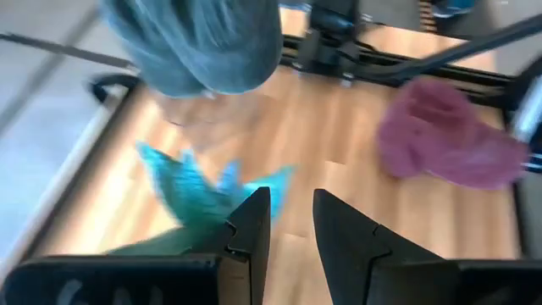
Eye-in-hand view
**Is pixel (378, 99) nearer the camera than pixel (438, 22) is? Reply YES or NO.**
YES

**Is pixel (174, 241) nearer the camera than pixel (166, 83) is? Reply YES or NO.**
YES

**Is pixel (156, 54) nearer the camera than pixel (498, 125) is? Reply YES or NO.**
YES

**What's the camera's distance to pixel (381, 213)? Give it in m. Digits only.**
0.461

